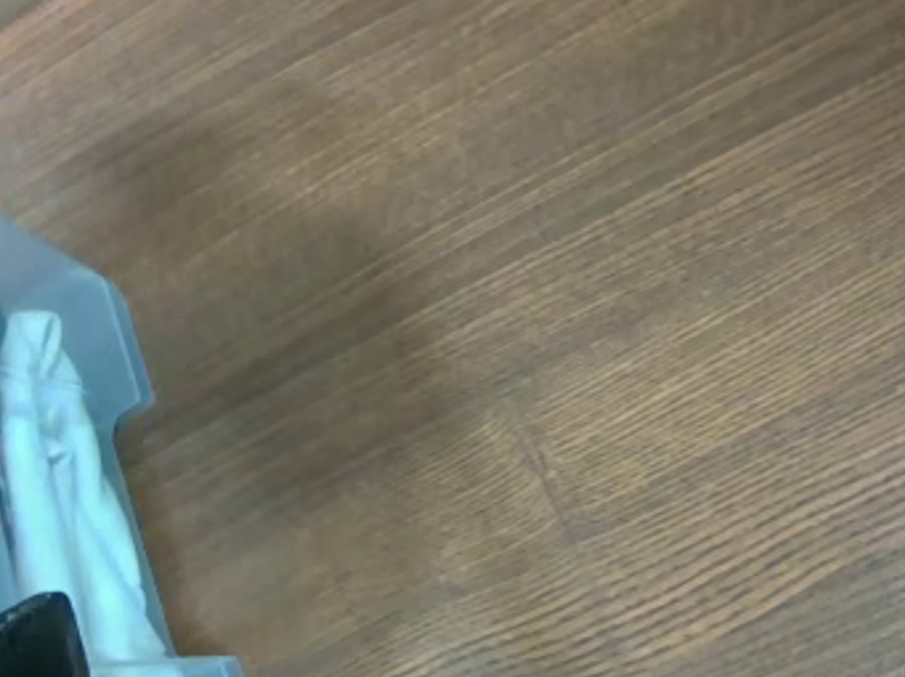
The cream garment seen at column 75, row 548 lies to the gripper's left.
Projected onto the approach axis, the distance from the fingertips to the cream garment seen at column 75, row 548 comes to 15cm.
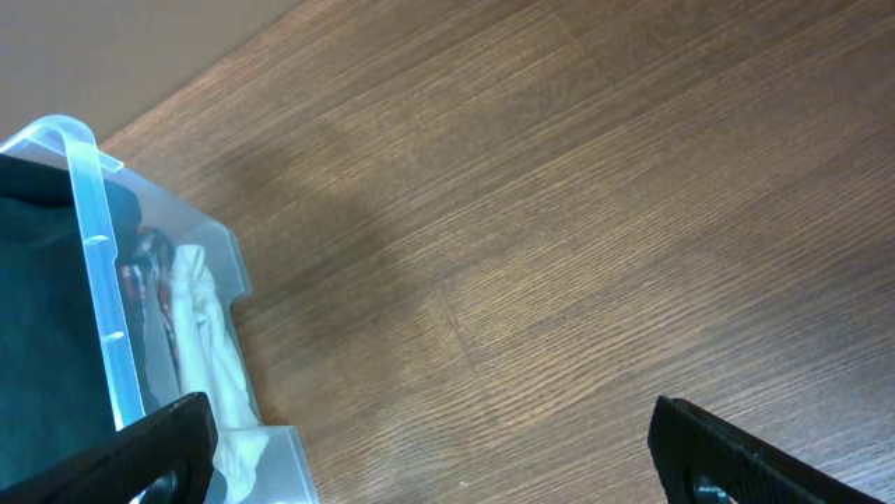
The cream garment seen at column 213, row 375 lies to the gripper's left.
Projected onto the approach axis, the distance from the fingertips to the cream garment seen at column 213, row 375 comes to 15cm.
